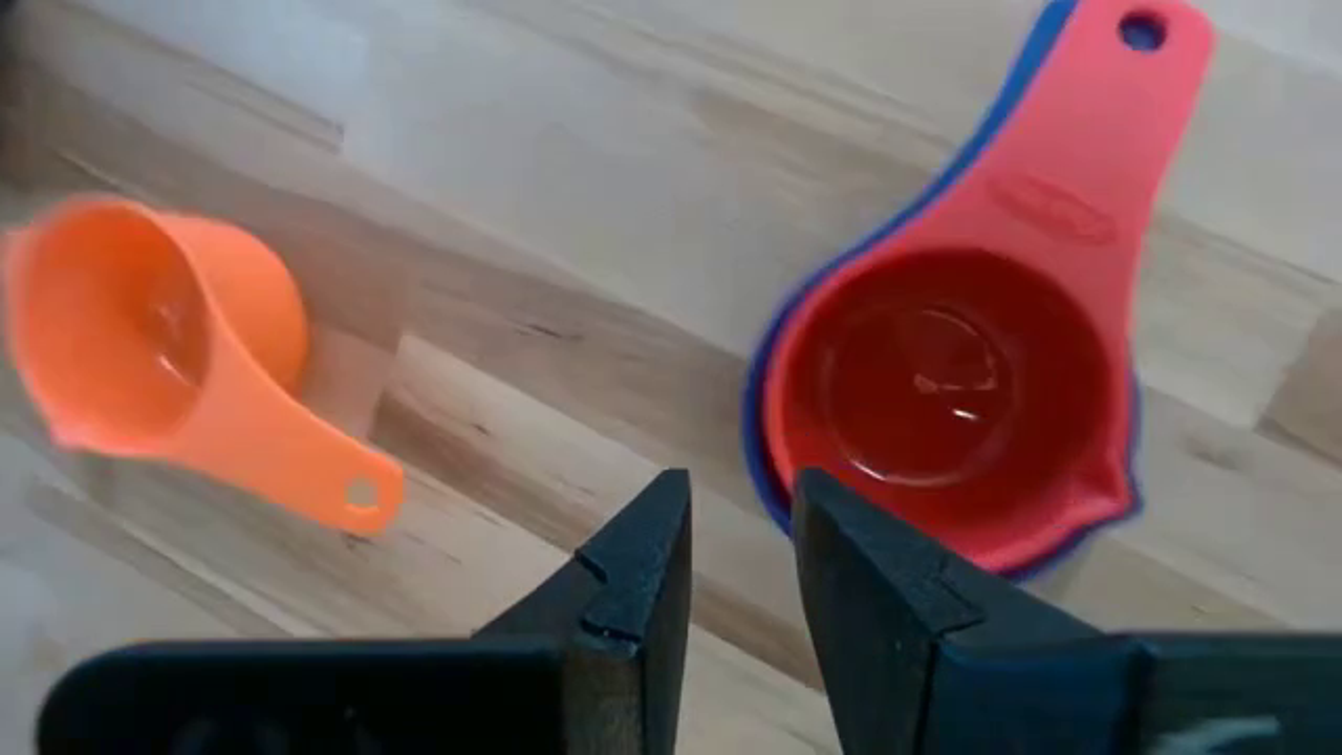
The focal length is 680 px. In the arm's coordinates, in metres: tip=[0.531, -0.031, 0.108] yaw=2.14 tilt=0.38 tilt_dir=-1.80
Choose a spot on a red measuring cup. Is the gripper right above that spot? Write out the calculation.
Red measuring cup: pixel (948, 395)
Spot straight below the gripper: (790, 436)
Offset right in the image ≈ 0.040 m
Offset up in the image ≈ 0.007 m
Image right, in the arm's axes = (cos(yaw), sin(yaw)) = (cos(2.14), sin(2.14)) = (-0.539, 0.842)
Image up, in the arm's axes = (-sin(yaw), cos(yaw)) = (-0.842, -0.539)
Move = offset right × image right + offset up × image up = 0.040 × (-0.539, 0.842) + 0.007 × (-0.842, -0.539) = (-0.027, 0.030) m
Goal = tip + move = (0.531, -0.031) + (-0.027, 0.030) = (0.504, -0.001) m
Distance to move = √((-0.027)² + 0.030²) = 0.040 m
Lined up (within 0.02 m)? 0.040 ≥ 0.02, so no
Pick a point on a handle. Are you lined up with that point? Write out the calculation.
Handle: pixel (254, 439)
Spot straight below the gripper: (790, 436)
Offset right in the image ≈ -0.161 m
Offset up in the image ≈ -0.009 m
Image right, in the arm's axes = (cos(yaw), sin(yaw)) = (cos(2.14), sin(2.14)) = (-0.539, 0.842)
Image up, in the arm's axes = (-sin(yaw), cos(yaw)) = (-0.842, -0.539)
Move = offset right × image right + offset up × image up = -0.161 × (-0.539, 0.842) + (-0.009) × (-0.842, -0.539) = (0.094, -0.131) m
Goal = tip + move = (0.531, -0.031) + (0.094, -0.131) = (0.625, -0.162) m
Distance to move = √(0.094² + (-0.131)²) = 0.161 m
Lined up (within 0.02 m)? 0.161 ≥ 0.02, so no
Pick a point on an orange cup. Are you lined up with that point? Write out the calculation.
Orange cup: pixel (152, 294)
Spot straight below the gripper: (790, 436)
Offset right in the image ≈ -0.233 m
Offset up in the image ≈ 0.037 m
Image right, in the arm's axes = (cos(yaw), sin(yaw)) = (cos(2.14), sin(2.14)) = (-0.539, 0.842)
Image up, in the arm's axes = (-sin(yaw), cos(yaw)) = (-0.842, -0.539)
Move = offset right × image right + offset up × image up = -0.233 × (-0.539, 0.842) + 0.037 × (-0.842, -0.539) = (0.094, -0.216) m
Goal = tip + move = (0.531, -0.031) + (0.094, -0.216) = (0.625, -0.247) m
Distance to move = √(0.094² + (-0.216)²) = 0.236 m
Lined up (within 0.02 m)? 0.236 ≥ 0.02, so no
